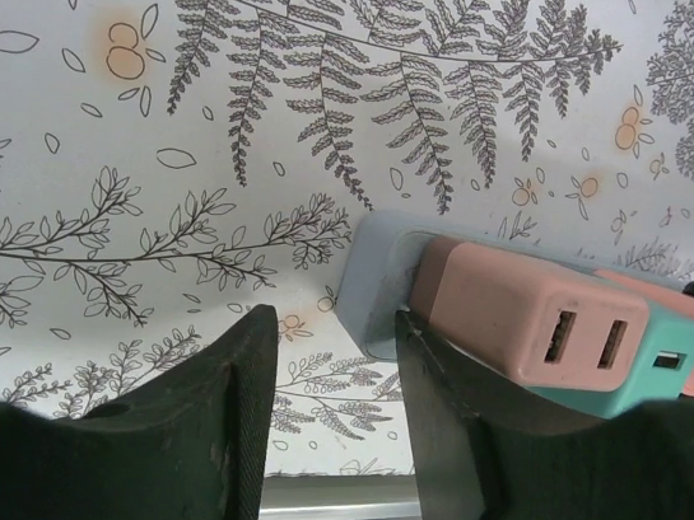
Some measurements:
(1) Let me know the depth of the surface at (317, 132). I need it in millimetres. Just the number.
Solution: 150
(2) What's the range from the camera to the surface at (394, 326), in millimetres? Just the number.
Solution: 152
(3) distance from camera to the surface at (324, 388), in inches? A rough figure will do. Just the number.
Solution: 7
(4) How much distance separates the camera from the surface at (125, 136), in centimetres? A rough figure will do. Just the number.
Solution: 13
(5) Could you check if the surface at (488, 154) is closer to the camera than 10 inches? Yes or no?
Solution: Yes.
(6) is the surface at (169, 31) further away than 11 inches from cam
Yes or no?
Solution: No.
